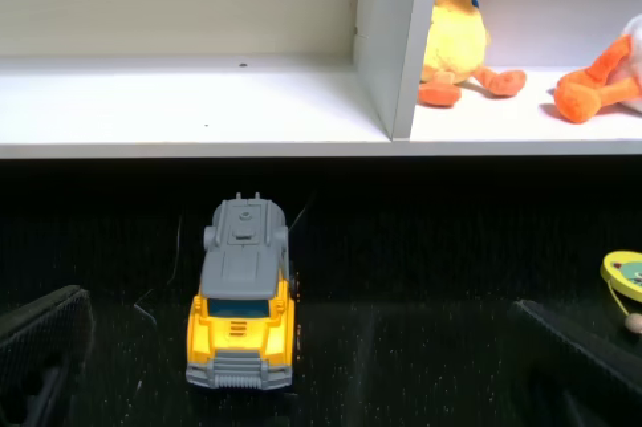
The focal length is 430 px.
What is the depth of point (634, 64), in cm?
30.3
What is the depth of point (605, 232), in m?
0.351
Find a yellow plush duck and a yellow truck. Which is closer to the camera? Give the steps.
Yellow plush duck: pixel (459, 37), depth ~ 33.6 cm
Yellow truck: pixel (240, 329), depth ~ 21.9 cm
Depths: 21.9 < 33.6
Closer to the camera: yellow truck
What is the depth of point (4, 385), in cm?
7.2
